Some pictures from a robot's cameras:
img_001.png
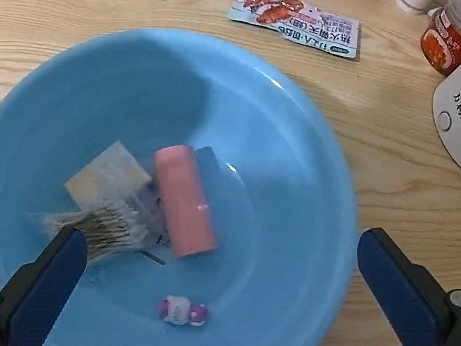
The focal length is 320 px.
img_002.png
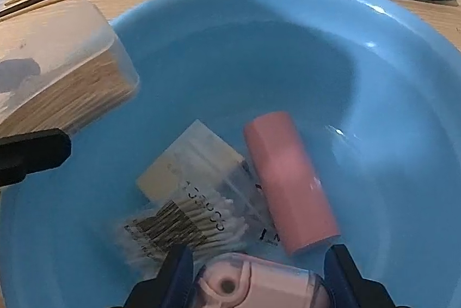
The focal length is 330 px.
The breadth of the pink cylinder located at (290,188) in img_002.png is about three centimetres.
